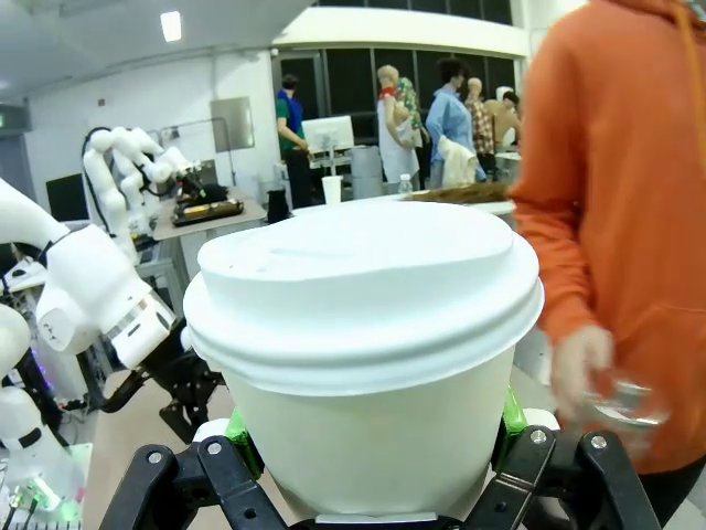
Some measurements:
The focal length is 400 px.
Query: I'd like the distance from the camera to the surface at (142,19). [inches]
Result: about 117.5 in
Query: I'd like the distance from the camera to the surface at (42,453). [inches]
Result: about 22.1 in
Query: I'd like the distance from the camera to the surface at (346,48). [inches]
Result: about 231.5 in
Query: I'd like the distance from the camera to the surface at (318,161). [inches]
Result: about 197.0 in
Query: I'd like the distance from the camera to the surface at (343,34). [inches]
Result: about 221.8 in
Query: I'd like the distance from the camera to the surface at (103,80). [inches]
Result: about 184.3 in
